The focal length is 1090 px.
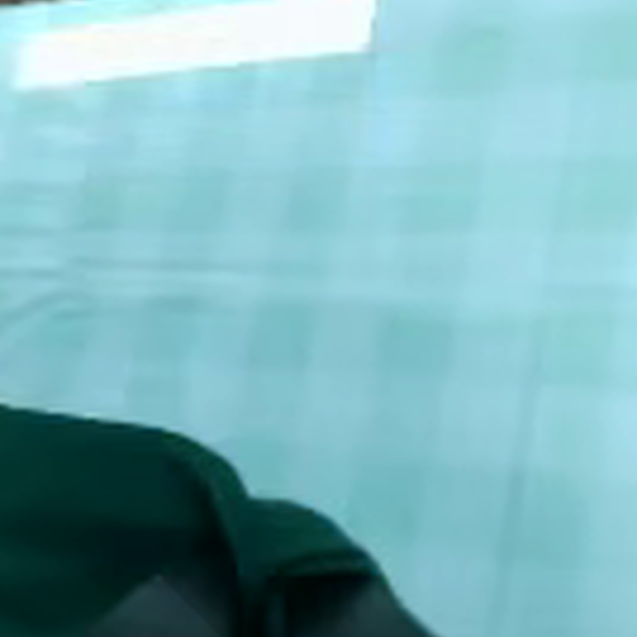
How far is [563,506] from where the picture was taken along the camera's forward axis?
481 millimetres

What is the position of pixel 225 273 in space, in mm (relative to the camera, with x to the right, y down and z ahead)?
(-52, -25, 611)

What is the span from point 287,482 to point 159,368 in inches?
4.39

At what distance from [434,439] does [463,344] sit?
4.8 centimetres

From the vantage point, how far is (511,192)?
542mm

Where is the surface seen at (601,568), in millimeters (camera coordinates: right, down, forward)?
(118, 105, 464)

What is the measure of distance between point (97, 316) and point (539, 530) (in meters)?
0.30

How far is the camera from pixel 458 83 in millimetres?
576

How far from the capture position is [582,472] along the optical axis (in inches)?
18.98

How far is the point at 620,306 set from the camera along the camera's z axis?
0.50 meters

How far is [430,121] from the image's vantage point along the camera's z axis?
0.58 metres

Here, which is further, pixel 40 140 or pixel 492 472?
pixel 40 140

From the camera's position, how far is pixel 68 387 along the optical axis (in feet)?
2.10

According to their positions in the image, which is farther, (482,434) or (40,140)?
(40,140)

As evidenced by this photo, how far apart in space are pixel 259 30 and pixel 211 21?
0.04 m

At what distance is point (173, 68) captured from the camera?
0.67m

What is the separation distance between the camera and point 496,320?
1.722 ft

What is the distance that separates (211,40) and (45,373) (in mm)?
228

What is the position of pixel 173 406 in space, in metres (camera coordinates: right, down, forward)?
(-0.080, 0.049, 0.600)

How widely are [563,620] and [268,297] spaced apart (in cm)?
22.9
